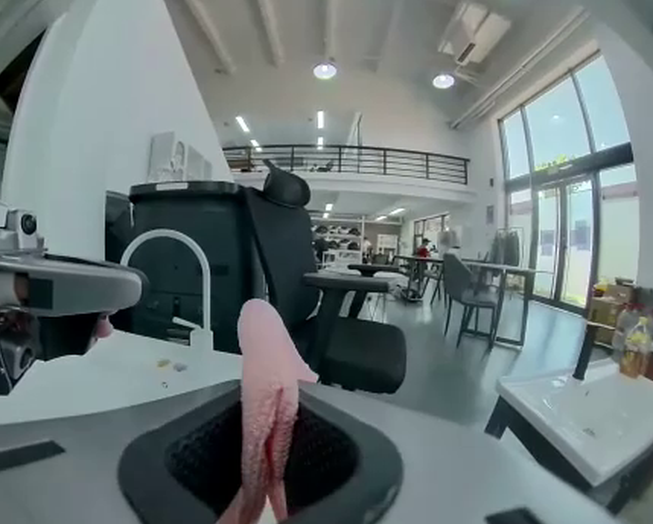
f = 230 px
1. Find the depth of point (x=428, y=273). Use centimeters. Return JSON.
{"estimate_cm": 390.0}
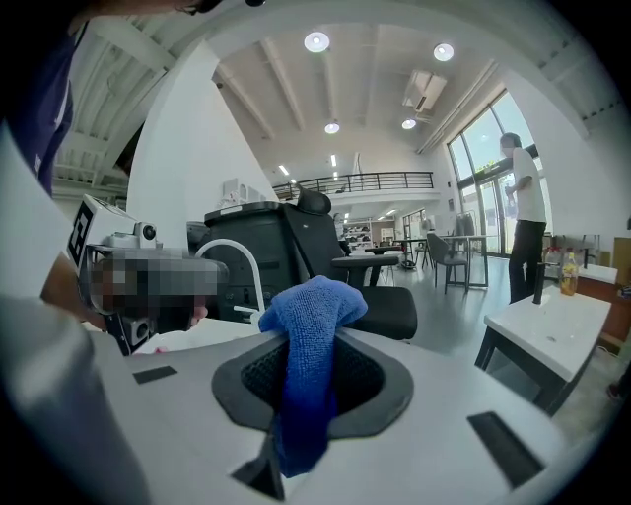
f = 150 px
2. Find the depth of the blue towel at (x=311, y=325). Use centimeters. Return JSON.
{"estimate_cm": 8.3}
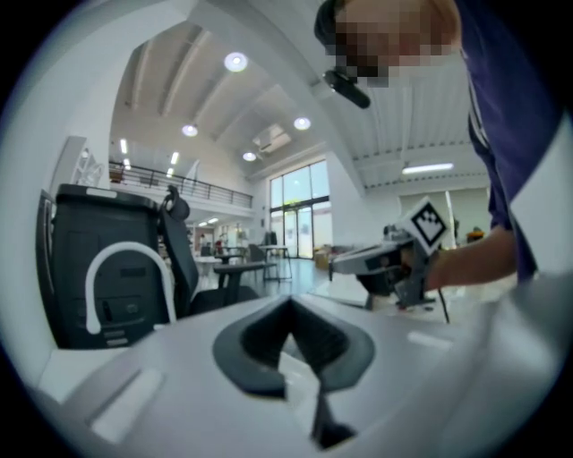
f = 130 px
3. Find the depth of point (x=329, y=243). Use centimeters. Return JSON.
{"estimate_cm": 499.1}
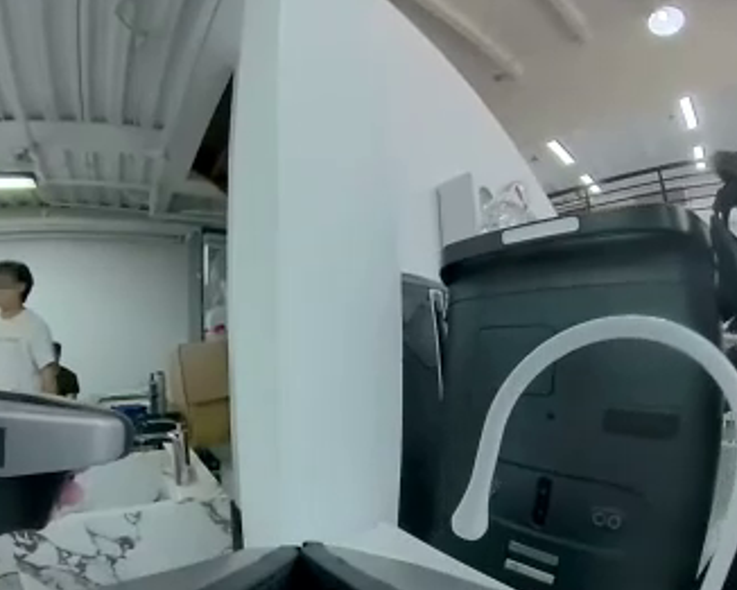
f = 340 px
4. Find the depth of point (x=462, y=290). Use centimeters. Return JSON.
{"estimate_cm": 73.1}
